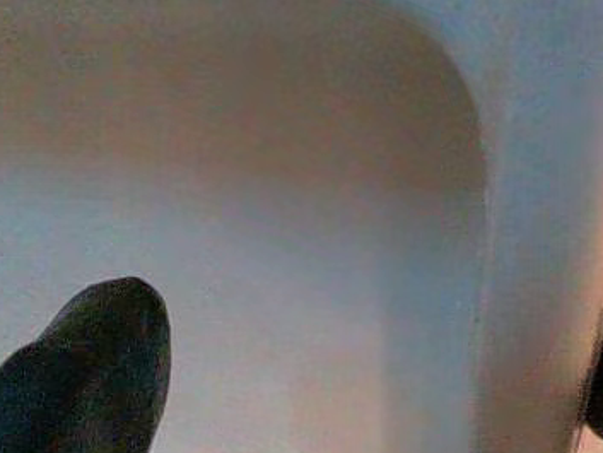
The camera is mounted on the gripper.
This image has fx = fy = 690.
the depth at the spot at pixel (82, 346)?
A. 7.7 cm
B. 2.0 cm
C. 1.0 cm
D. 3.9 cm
A.
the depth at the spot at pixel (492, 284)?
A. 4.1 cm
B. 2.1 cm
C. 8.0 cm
C.
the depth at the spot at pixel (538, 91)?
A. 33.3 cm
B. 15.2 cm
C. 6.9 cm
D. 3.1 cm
C.
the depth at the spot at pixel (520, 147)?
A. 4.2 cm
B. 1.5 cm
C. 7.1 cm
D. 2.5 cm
C.
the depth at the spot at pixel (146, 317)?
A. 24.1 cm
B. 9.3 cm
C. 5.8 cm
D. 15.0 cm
B.
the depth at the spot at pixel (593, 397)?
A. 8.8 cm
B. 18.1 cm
A.
